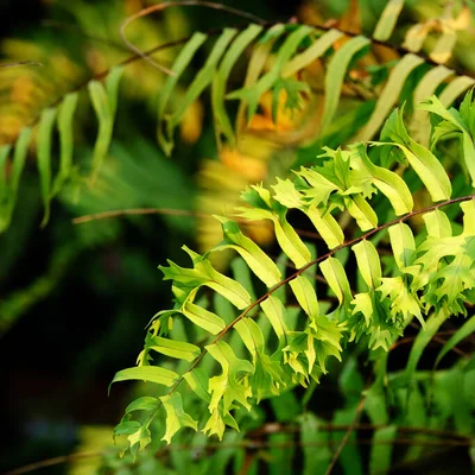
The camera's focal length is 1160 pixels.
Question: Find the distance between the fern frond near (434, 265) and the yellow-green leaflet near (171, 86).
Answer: approx. 26.6cm

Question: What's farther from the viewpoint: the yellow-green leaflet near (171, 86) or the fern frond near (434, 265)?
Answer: the yellow-green leaflet

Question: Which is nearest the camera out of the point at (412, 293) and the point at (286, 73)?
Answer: the point at (412, 293)

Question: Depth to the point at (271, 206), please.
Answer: approx. 48.8cm

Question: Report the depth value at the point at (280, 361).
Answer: approx. 49.1cm

